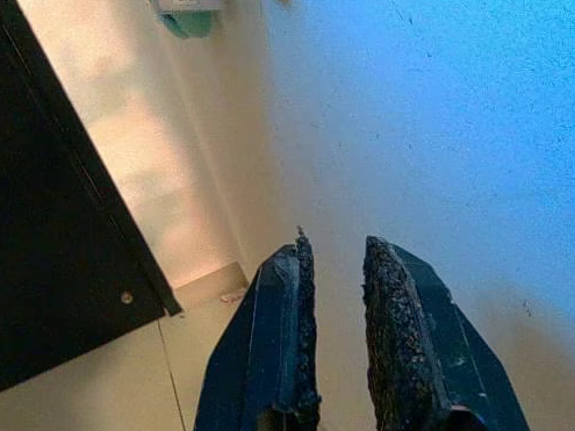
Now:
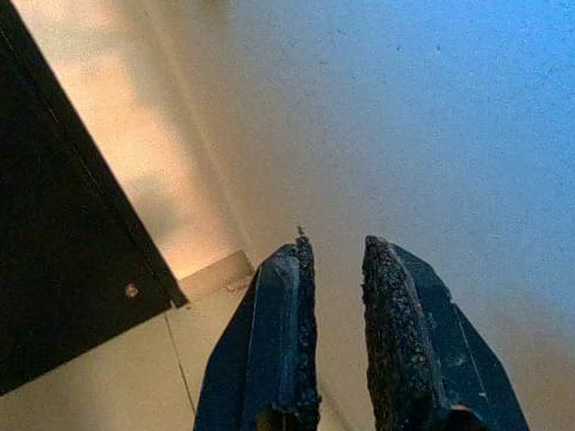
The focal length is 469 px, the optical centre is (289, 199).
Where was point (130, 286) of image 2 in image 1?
[125, 293]
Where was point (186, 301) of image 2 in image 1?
[180, 310]
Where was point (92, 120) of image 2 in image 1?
[96, 130]
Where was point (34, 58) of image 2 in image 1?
[42, 69]
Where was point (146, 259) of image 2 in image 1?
[142, 266]
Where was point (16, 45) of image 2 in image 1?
[25, 55]
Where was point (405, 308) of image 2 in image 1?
on the gripper
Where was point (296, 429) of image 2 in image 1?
on the gripper
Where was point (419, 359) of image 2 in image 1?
on the gripper
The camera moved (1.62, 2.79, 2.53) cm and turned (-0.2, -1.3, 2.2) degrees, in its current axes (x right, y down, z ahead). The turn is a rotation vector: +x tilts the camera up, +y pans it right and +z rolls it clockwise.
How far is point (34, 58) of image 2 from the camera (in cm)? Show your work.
In image 1: (42, 69)
Lens distortion: small
Corrected for the turn = (42, 69) rotated by (0.2, 1.3, -2.2) degrees = (50, 78)
Shift in y = 78 - 58 = 20 px
Pixels from centre = 78 - 199 = -121 px
Depth = (focal length * move down - pixels from centre * move ahead) / shift = (469 * 2.79 - (-121) * 2.53) / 20 = (1308.51 - (-306.13)) / 20 = 1614.64 / 20 = 80.7 cm
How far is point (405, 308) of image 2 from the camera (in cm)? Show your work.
In image 1: it moves with the camera, so can't triangulate
Depth ≈ 8.2 cm
